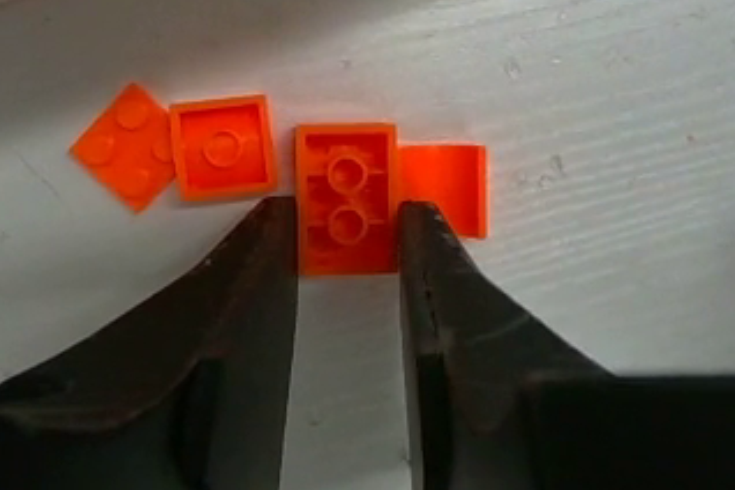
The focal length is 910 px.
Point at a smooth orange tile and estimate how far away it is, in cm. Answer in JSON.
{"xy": [447, 186], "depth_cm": 15.5}
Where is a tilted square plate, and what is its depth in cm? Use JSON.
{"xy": [128, 144], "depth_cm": 15.2}
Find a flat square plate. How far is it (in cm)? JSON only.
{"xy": [223, 146], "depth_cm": 15.1}
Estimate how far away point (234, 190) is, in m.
0.15
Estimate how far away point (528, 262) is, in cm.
16.0
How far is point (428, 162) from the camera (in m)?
0.15
